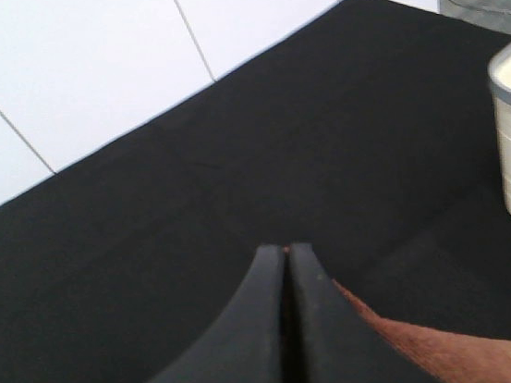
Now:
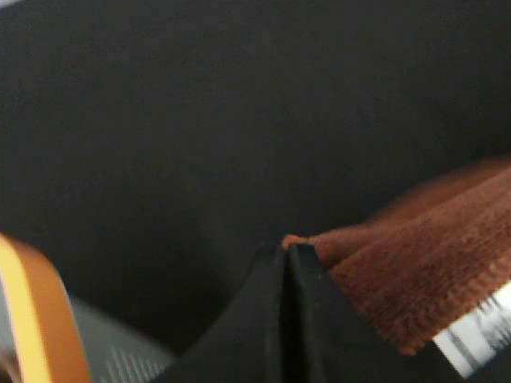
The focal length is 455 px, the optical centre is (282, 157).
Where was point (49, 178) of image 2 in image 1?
[37, 366]
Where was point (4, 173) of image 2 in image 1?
[2, 369]
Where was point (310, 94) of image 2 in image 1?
[224, 267]
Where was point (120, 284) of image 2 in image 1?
out of view
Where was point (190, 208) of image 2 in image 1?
[144, 371]
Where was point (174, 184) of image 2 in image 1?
[131, 354]
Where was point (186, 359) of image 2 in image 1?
on the gripper
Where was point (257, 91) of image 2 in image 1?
[188, 270]
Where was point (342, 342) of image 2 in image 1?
on the gripper
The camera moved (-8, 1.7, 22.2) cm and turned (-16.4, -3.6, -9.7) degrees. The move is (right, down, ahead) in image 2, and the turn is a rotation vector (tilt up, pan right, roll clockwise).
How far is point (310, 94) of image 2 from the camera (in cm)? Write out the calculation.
Match in image 1: (224, 267)
Lens distortion: small
Without the rotation = (224, 267) rotated by (16.4, 3.6, 9.7) degrees = (248, 126)
Disparity in x = 248 - 310 = -62 px
Pixels from centre = 248 - 282 = -34 px
Depth = (focal length * move right - pixels from centre * move ahead) / disparity = (455 * (-8) - (-34) * 22.2) / (-62) = (-3640 - (-754.8)) / (-62) = -2885.2 / (-62) = 46.5 cm
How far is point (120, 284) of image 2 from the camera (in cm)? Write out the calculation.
Match in image 1: out of view, so can't triangulate
Depth ≈ 39.0 cm
